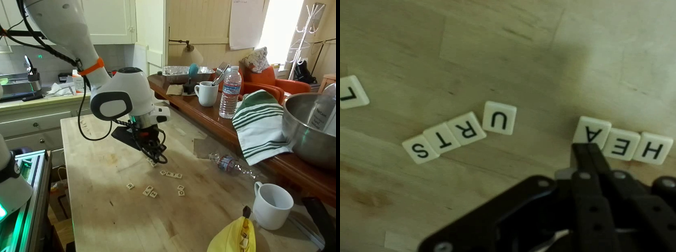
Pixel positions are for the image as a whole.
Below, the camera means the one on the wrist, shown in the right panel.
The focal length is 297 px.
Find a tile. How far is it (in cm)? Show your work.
Pixel: (593, 127)
Edge pixels: (575, 128), (607, 136)
Span in the image = √((607 - 575)² + (136 - 128)²) = 33 px
True span ≈ 2.0 cm
Depth = focal length · true span / span in the image = 297 · 2.0 / 33 = 18.0 cm
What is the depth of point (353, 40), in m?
0.165
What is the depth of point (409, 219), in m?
0.239
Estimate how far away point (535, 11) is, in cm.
14.7
